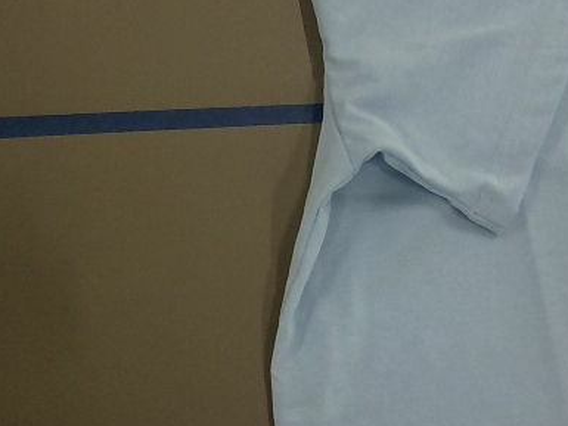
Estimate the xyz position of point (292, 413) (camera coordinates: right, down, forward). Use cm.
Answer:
(0.3, 8.6, 30.3)

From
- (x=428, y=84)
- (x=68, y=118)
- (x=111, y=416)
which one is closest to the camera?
(x=111, y=416)

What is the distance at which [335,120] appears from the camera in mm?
329

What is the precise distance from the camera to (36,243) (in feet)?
0.964

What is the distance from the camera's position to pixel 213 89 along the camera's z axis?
327mm

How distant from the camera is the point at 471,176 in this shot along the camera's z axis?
34.4 cm

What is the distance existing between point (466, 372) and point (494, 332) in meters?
0.024

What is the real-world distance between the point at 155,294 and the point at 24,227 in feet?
0.211

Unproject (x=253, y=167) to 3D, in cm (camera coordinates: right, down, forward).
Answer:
(-1.5, -2.2, 32.3)

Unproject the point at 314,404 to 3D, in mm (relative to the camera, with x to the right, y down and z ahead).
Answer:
(13, 83, 306)

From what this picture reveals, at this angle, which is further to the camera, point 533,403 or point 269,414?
point 533,403

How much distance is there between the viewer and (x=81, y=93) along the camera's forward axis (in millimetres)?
312

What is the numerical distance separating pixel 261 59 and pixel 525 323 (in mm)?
178

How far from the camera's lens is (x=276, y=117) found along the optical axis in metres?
0.332

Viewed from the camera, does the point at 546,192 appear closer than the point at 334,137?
No

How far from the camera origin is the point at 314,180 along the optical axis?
1.052ft

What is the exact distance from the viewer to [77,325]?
291mm

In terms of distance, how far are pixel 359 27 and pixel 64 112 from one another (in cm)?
15.3

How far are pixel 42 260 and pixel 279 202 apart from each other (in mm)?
110

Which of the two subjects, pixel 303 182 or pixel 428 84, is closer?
pixel 303 182

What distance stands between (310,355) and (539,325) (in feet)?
0.370

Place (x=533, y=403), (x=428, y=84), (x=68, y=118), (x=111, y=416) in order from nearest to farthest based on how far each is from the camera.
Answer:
1. (x=111, y=416)
2. (x=68, y=118)
3. (x=533, y=403)
4. (x=428, y=84)

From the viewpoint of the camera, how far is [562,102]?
1.205ft
